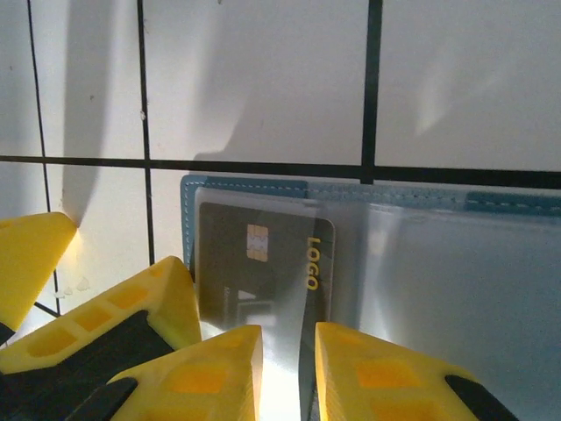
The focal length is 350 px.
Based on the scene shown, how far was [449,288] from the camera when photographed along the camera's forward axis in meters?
0.09

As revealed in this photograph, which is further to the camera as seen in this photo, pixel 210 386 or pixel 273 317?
pixel 273 317

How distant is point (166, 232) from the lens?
15.1cm

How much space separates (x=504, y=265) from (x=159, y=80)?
0.445 ft

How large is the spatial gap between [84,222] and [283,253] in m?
0.14

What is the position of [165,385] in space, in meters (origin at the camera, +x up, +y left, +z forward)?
(-0.031, 0.021, 0.063)

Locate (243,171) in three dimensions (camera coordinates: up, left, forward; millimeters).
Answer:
(15, 13, 122)

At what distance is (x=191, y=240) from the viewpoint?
0.455 ft

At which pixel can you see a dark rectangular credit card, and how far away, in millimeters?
[263, 263], 114 millimeters

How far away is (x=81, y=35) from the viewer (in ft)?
0.55

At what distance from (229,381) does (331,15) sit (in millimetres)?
96

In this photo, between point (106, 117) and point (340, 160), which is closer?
point (340, 160)

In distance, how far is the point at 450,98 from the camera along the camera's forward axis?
8.4 centimetres

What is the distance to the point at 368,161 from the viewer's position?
0.10 meters

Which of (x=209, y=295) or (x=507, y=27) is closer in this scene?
(x=507, y=27)

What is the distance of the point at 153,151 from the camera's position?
0.15 meters

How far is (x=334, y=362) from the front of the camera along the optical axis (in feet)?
0.22

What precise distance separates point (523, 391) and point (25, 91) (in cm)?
27.3
